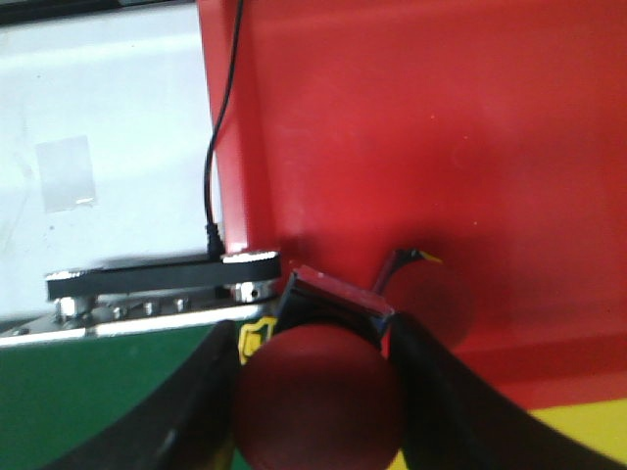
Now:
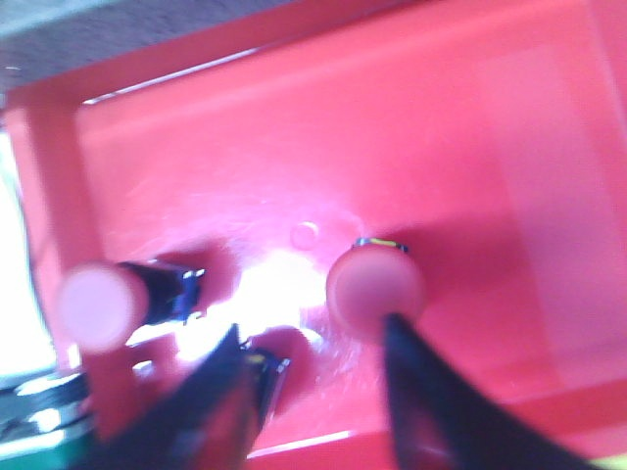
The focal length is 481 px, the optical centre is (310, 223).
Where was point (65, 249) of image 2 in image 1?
[244, 133]
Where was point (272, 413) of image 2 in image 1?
hidden
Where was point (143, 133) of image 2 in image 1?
[320, 33]
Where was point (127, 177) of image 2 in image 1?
[299, 74]
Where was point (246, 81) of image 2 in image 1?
out of view
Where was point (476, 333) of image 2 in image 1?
[610, 261]
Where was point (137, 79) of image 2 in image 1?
out of view
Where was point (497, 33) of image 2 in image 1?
out of view
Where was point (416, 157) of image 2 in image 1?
[582, 94]
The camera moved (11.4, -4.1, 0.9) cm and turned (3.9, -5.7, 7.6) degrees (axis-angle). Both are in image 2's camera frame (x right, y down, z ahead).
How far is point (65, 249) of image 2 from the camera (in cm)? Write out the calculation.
Same point in image 1: (244, 133)
Lens distortion: small
Without the rotation = (244, 133) rotated by (-3.9, 5.7, -7.6) degrees = (284, 173)
Disparity in x = 284 - 65 = 219 px
Pixels from centre = 284 - 310 = -26 px
Depth = (focal length * move right - pixels from centre * move ahead) / disparity = (481 * 11.4 - (-26) * 0.9) / 219 = (5483.4 - (-23.4)) / 219 = 5506.8 / 219 = 25.1 cm
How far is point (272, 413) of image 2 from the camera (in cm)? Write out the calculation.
Same point in image 1: hidden, so can't triangulate
Depth by eye ≈ 25.3 cm
